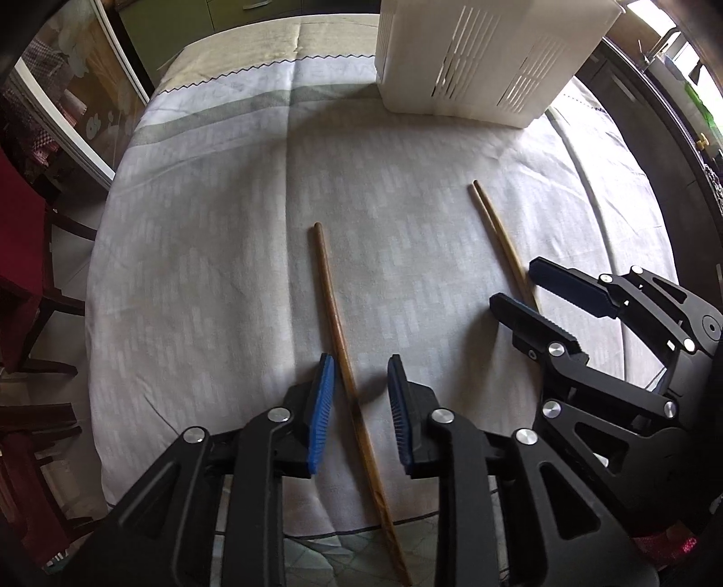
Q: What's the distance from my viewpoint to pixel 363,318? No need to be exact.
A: It's 13 centimetres away.
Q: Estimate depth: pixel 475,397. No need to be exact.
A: Somewhere near 13 centimetres.
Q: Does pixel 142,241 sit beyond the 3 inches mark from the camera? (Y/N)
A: Y
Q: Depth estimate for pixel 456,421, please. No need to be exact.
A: 7 centimetres, roughly.
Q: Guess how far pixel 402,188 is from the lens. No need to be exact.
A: Depth: 15 centimetres.
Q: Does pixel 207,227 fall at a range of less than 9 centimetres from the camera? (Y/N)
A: N
